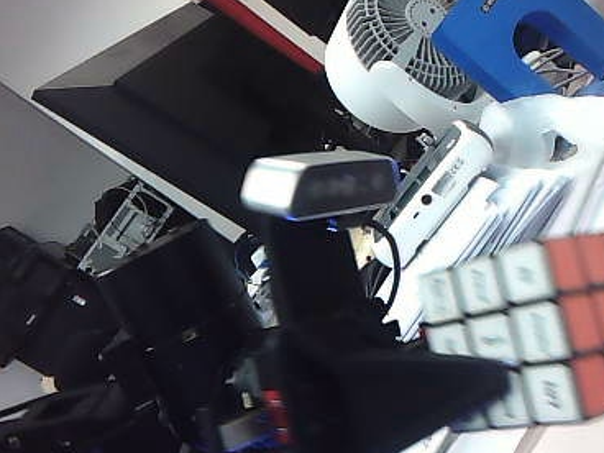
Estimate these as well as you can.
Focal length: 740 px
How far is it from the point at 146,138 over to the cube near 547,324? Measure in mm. Approximately 903 millimetres
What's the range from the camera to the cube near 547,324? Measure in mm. Approximately 228 millimetres
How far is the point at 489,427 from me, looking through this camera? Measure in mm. Approximately 249 millimetres
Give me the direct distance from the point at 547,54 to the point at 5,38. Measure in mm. Approximately 2723 millimetres
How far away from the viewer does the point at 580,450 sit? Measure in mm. Approximately 470 millimetres
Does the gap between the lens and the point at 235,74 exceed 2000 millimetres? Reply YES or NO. NO
